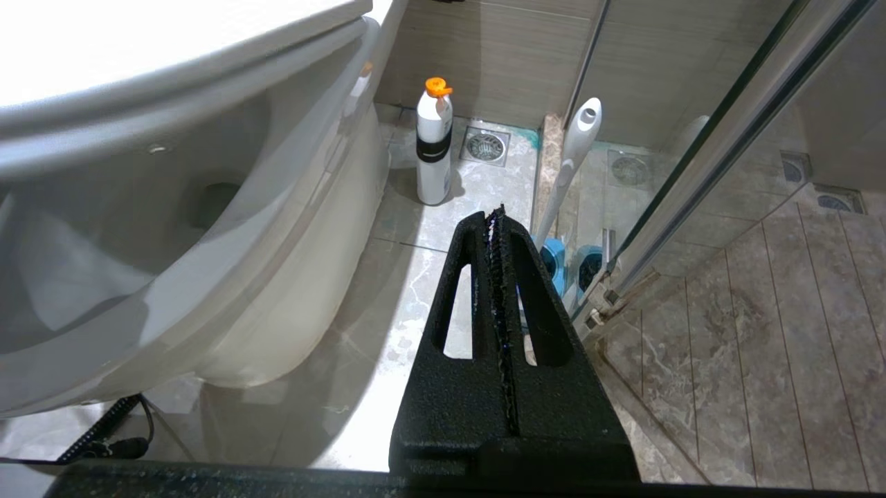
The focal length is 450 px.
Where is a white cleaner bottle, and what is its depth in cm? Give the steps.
Position in the image: (434, 141)
Opposite edges: (415, 141), (451, 141)
Span in the image = 451 - 415 = 36 px
Real span ≈ 6.1 cm
Distance = focal length × real span / span in the image = 450 × 6.1 / 36 = 76.2 cm
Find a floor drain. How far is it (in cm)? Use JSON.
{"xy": [487, 146], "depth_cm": 99.2}
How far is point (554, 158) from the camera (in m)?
0.914
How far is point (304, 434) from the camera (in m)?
0.678
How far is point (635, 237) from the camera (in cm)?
40.1
